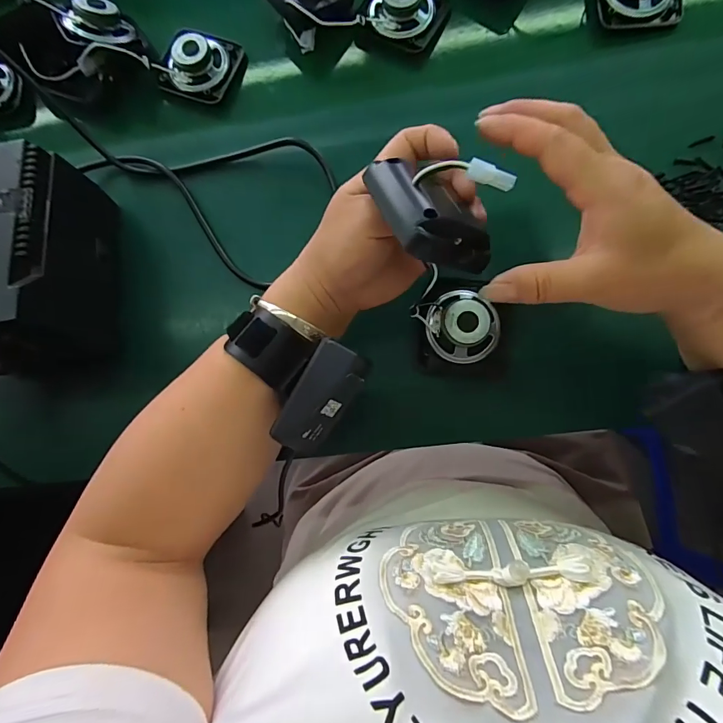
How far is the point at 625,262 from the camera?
0.20 meters

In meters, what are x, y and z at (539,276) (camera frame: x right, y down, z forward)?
(0.092, -0.044, 0.211)

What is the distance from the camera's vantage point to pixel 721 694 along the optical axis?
160 mm

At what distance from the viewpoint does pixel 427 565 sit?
0.22 meters

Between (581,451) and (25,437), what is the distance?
52.7 cm

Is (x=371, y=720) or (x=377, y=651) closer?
(x=371, y=720)

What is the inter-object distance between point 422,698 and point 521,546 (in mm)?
96

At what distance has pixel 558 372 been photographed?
48.1 cm

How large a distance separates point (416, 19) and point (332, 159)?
13.5 cm

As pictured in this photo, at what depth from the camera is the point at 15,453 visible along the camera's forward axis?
12.98 inches

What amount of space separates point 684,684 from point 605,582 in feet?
0.14

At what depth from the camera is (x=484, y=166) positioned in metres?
0.20

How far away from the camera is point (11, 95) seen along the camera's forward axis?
0.39 m

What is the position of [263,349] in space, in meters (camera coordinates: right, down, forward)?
(-0.059, -0.007, 0.245)

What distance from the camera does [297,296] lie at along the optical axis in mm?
256

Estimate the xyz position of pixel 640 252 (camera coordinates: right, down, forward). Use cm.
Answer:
(13.3, -5.2, 19.5)

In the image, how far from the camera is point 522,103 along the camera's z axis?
8.69 inches

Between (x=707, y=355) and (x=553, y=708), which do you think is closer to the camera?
(x=553, y=708)

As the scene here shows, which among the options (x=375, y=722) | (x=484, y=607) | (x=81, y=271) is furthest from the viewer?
(x=81, y=271)

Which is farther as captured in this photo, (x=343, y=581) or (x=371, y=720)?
(x=343, y=581)

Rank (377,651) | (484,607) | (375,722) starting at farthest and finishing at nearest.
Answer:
(484,607) > (377,651) > (375,722)

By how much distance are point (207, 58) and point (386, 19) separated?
161 mm

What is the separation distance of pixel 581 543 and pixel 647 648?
0.188 ft
